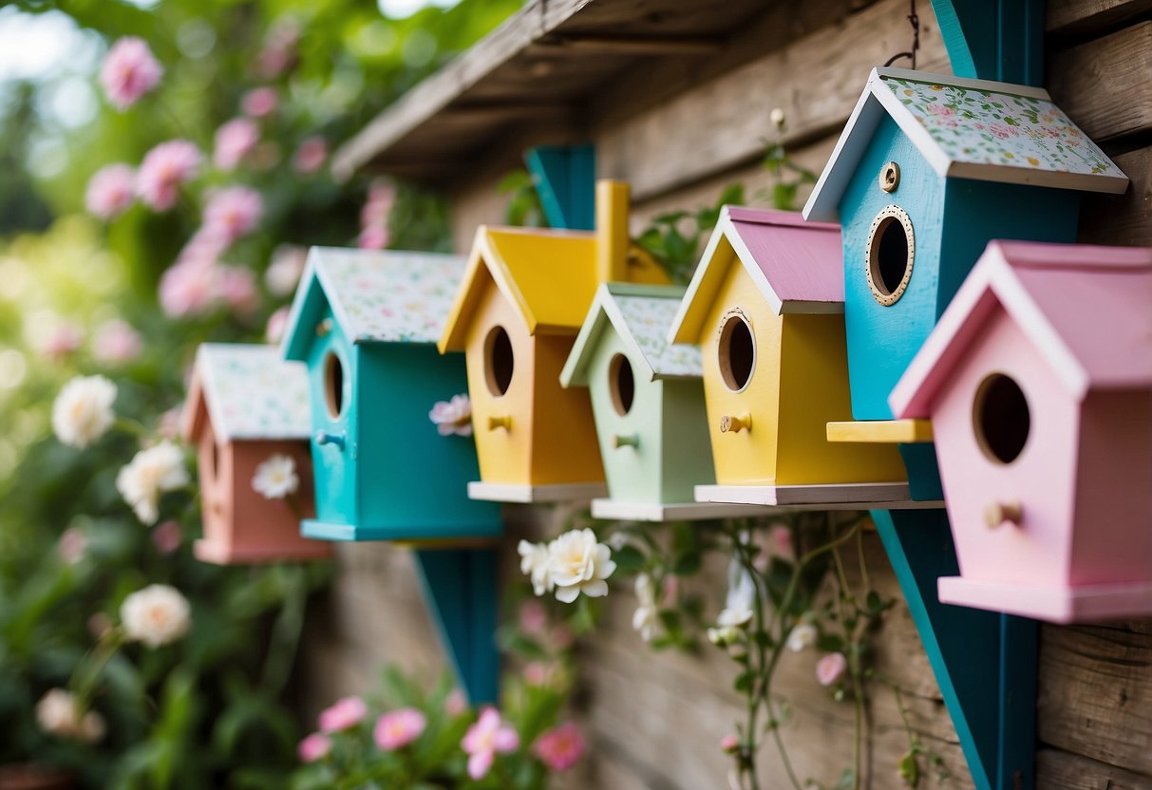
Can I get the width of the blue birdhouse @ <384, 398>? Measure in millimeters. I'd estimate 113 millimeters.
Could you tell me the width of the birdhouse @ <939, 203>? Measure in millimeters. My estimate is 128 millimeters.
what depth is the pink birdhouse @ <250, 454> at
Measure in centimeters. Maybe 139.9 centimeters.
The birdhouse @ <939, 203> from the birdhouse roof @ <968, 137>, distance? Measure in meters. About 0.035 meters.
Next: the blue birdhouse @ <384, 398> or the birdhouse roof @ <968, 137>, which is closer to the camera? It's the birdhouse roof.
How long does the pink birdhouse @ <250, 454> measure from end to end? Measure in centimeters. Somewhere around 17.9 centimeters.
